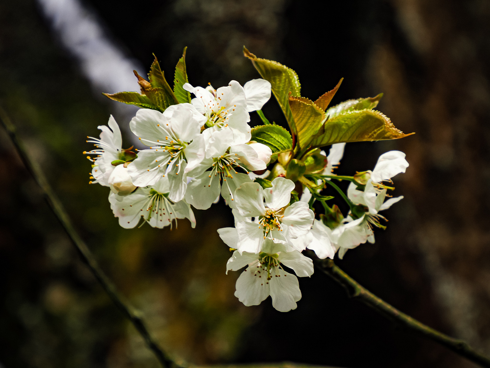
Prompt: The blossom cluster at (230, 172) closer than 2.9 inches to the lens? Reply YES or NO.
Response: NO

Prompt: Where along the depth axis is the small green leaflet at (357, 128), counting from the camera? Use a full sentence.
Response: In camera coordinates, the small green leaflet at (357, 128) has a depth of 4.5 inches.

Prompt: What is the distance between the camera and the white cherry blossom at (167, 147)? Use a full sentence.
Response: The z-distance from the camera to the white cherry blossom at (167, 147) is 4.5 inches.

Prompt: What depth does the camera see the white flower petal at (284, 290) at? Use a full sentence.
Response: The white flower petal at (284, 290) has a depth from the camera of 4.7 inches.

Prompt: I'm trying to figure out if the spot at (338, 223) or the spot at (178, 183) is closer to the camera. Which? Use a full sentence.
Response: Of the spot at (338, 223) and the spot at (178, 183), nearest the camera position is the spot at (178, 183).

